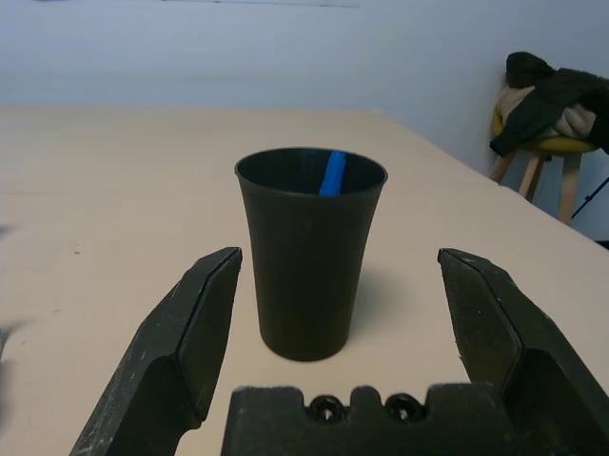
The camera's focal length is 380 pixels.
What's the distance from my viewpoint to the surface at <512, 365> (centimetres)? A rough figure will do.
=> Looks like 8 cm.
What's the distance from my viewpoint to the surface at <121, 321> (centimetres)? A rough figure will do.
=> Looks like 25 cm.
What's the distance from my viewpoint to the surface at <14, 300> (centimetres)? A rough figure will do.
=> Looks like 27 cm.
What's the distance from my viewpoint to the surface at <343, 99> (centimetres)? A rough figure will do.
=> Looks like 139 cm.
